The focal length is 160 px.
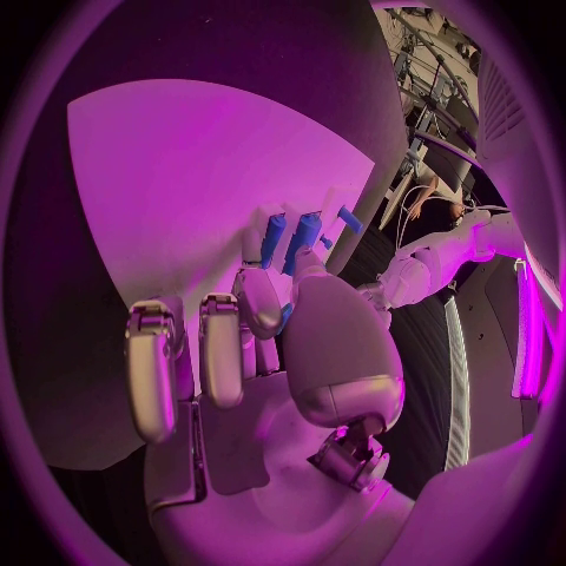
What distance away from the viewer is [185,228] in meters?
0.087

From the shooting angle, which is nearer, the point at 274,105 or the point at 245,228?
the point at 274,105

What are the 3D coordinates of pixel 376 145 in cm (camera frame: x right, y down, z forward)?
(17.9, -19.9, 21.5)

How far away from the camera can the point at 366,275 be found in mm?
1332

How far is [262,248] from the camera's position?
0.450 ft

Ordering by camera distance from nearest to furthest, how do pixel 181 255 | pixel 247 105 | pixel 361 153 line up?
pixel 247 105, pixel 181 255, pixel 361 153

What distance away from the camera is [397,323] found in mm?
1164

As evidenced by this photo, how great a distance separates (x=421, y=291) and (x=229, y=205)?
0.412 meters

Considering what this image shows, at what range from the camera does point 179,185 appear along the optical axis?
0.070 metres

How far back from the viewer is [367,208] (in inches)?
16.37

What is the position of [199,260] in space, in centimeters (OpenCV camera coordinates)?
(-5.8, -1.3, 10.9)

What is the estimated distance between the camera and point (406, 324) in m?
1.198

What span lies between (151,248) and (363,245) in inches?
73.23

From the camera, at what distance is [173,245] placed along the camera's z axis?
0.087 metres

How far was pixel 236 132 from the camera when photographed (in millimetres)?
75

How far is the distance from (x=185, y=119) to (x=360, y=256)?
166.3cm

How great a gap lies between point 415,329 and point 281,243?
1787 mm

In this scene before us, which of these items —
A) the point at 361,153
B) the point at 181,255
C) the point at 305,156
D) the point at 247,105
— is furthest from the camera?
the point at 361,153

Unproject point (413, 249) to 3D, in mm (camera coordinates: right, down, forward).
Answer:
(331, -64, 304)

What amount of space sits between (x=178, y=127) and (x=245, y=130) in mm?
40

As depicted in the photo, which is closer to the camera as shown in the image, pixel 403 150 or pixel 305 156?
pixel 305 156

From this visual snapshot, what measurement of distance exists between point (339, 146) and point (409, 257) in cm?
30.2

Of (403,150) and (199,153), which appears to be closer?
(199,153)
